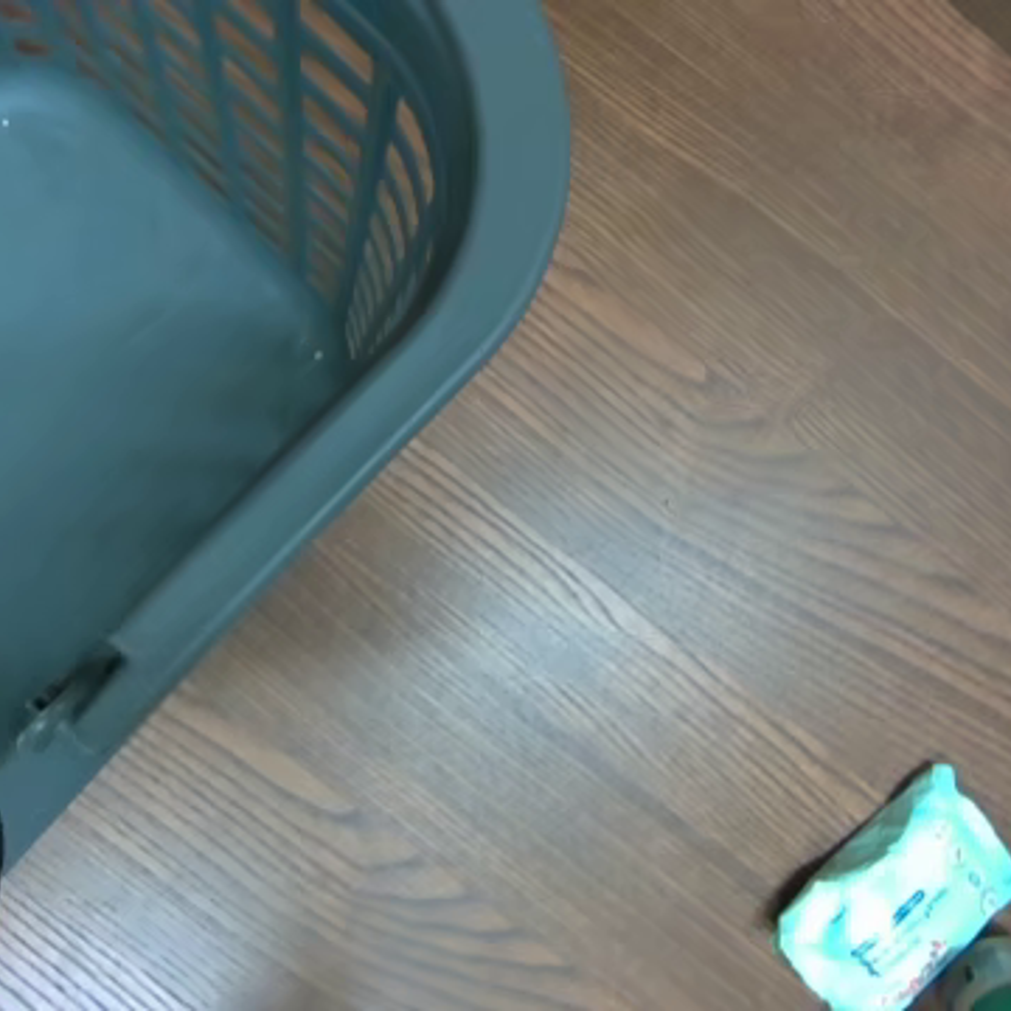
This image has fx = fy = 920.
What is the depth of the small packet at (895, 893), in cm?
42.7
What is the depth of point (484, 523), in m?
0.459
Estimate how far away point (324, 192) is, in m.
0.323
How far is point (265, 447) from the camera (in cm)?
44.0
